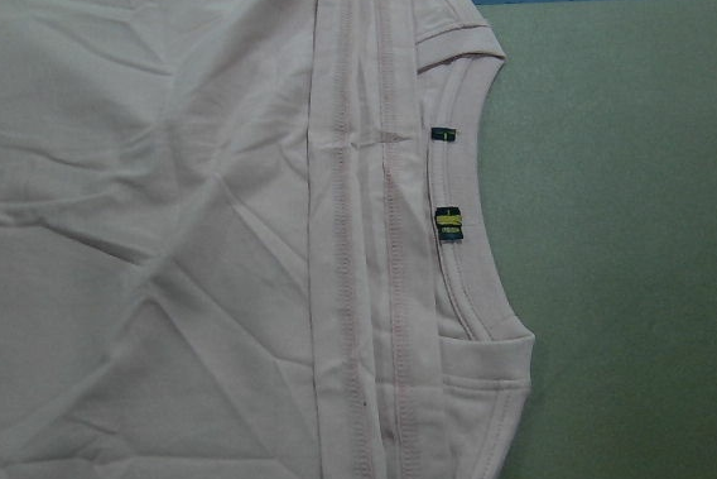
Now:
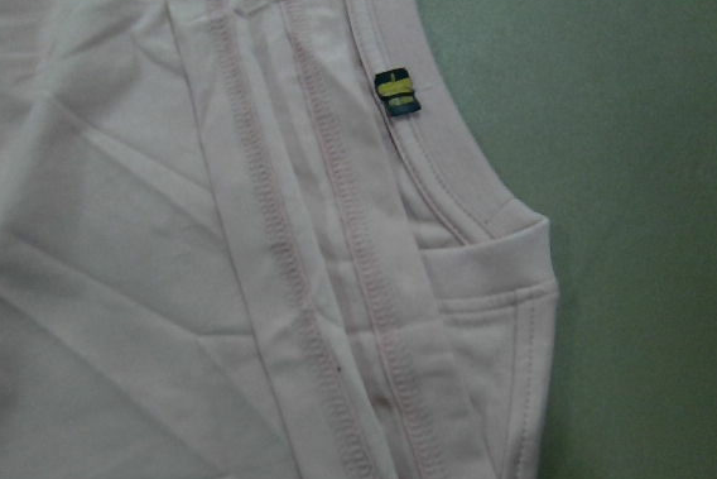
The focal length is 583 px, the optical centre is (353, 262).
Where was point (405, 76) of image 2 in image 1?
[457, 213]
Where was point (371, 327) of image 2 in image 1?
[393, 381]
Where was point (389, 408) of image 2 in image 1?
[393, 440]
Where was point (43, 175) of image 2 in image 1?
[201, 227]
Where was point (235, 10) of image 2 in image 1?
[351, 143]
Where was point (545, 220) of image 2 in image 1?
[532, 336]
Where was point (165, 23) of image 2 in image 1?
[303, 142]
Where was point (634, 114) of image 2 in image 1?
[616, 275]
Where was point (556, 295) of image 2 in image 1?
[527, 390]
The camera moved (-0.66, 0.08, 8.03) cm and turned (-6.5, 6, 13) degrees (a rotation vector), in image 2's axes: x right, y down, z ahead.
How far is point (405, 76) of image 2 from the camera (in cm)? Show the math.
Same point in image 1: (457, 213)
Lens distortion: small
With the camera's turn undone = (457, 213) rotated by (6.5, -6, -13) degrees = (375, 131)
Parallax in y = 131 − 76 = 55 px
Pixels from centre = 131 − 262 = -131 px
Depth = (focal length × move down − pixels from centre × move ahead) / parallax = (583 × 0.08 − (-131) × 8.03) / 55 = (46.64 − (-1051.93)) / 55 = 1098.57 / 55 = 20.0 cm
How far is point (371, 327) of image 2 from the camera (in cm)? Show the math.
Same point in image 1: (393, 381)
Lens distortion: small
With the camera's turn undone = (393, 381) rotated by (6.5, -6, -13) degrees = (350, 309)
Parallax in x = 350 − 371 = -21 px
Pixels from centre = 350 − 353 = -3 px
Depth = (focal length × move right − pixels from centre × move ahead) / parallax = (583 × (-0.66) − (-3) × 8.03) / (-21) = (-384.78 − (-24.09)) / (-21) = -360.69 / (-21) = 17.2 cm
